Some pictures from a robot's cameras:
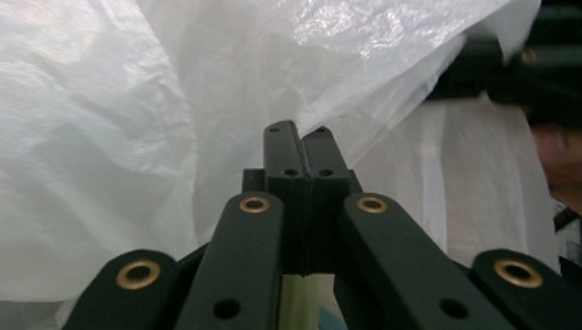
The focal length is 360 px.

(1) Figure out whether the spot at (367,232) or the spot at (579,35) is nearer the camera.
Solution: the spot at (367,232)
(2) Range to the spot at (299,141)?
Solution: 10.5 centimeters
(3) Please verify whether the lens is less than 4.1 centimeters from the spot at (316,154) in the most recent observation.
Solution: nope
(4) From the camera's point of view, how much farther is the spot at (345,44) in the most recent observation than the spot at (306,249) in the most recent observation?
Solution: 5.7 centimeters
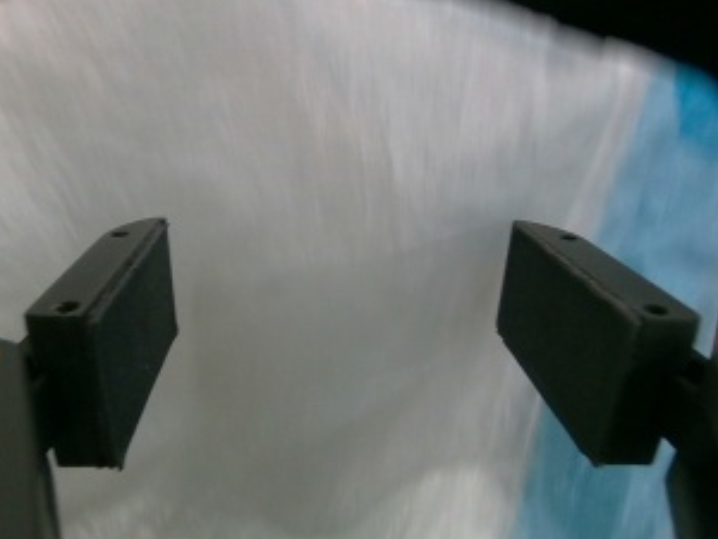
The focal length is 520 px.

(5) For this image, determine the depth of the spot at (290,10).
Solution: 10.5 centimeters
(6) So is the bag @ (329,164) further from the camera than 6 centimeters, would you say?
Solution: yep
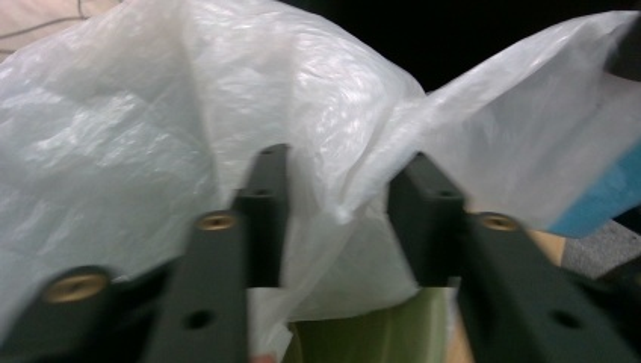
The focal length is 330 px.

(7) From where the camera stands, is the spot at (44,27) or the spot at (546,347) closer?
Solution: the spot at (546,347)
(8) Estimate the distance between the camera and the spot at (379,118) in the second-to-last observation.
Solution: 10.5 centimeters
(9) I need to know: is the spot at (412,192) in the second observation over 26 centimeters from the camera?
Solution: nope
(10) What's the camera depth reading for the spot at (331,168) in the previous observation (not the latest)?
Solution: 10.6 centimeters
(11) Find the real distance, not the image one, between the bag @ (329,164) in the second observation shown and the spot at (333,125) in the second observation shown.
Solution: 0.8 centimeters
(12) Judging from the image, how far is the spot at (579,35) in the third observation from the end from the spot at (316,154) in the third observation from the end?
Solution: 13.4 centimeters
